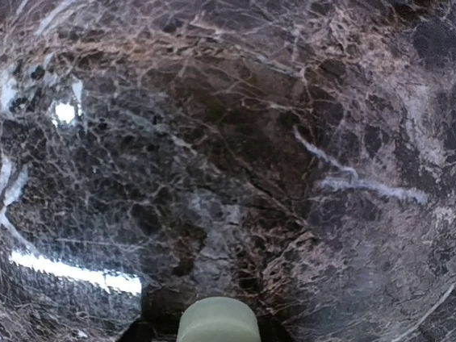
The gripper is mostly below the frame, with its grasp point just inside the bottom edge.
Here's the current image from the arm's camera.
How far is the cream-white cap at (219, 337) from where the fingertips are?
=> 0.5 inches
